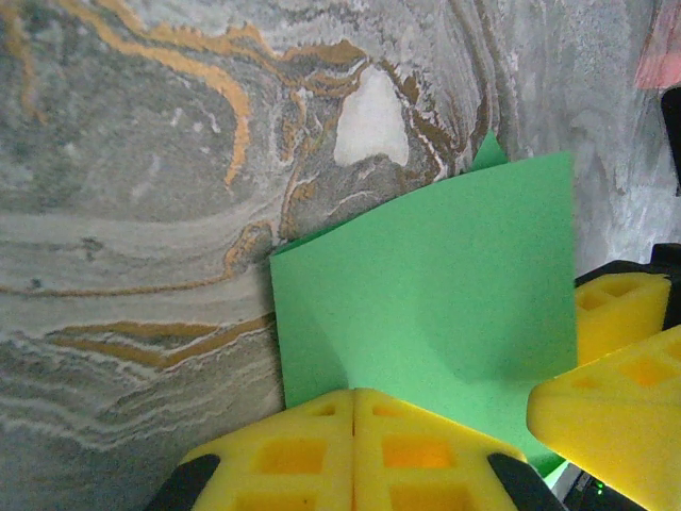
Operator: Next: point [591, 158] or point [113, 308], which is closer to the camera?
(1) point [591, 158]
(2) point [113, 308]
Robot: (2)
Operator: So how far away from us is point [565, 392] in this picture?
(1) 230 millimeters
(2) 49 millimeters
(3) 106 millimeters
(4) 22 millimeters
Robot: (3)
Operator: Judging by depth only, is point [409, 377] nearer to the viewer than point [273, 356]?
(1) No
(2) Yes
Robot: (1)
